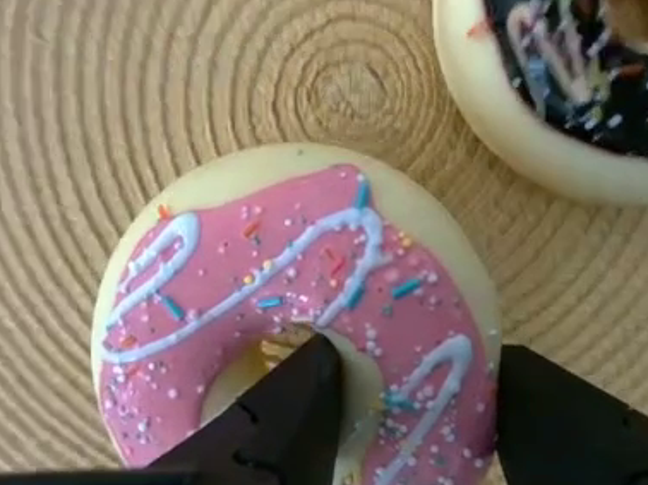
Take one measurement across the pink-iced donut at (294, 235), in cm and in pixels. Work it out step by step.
Real size ≈ 7.3 cm
Edges: (120, 245), (493, 435)
Size in pixels = sqrt((493 - 120)^2 + (435 - 245)^2) = 419 px
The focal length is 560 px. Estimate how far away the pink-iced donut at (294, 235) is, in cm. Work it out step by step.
Distance from the camera = focal length * real size / size in pixels = 560 * 7.3 / 419 = 9.8 cm
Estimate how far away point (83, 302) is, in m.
0.143
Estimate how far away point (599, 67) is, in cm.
10.1
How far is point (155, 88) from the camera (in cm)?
13.3
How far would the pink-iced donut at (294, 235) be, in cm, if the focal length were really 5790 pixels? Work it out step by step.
Distance from the camera = focal length * real size / size in pixels = 5790 * 7.3 / 419 = 100.9 cm
